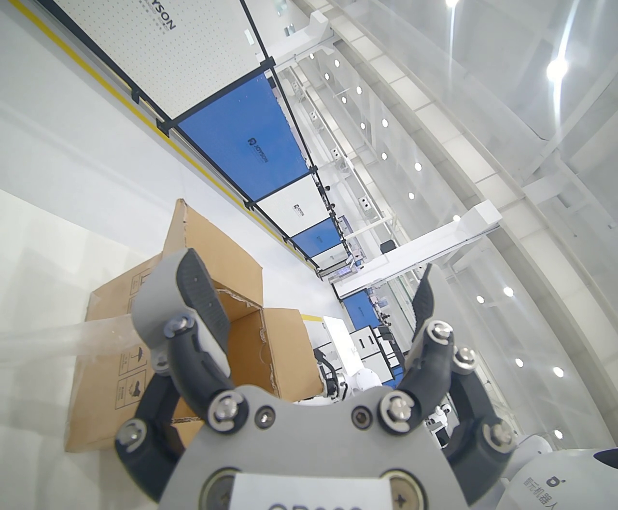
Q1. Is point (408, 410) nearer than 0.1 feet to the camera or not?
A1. no

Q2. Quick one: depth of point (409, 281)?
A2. 24.6 feet

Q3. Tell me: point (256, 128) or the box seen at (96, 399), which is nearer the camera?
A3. the box seen at (96, 399)

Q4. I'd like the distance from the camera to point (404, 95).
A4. 19.5 feet

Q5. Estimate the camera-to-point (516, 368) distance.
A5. 19.3 feet

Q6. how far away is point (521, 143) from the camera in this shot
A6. 15.1 feet

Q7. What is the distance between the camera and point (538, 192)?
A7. 15.4 feet

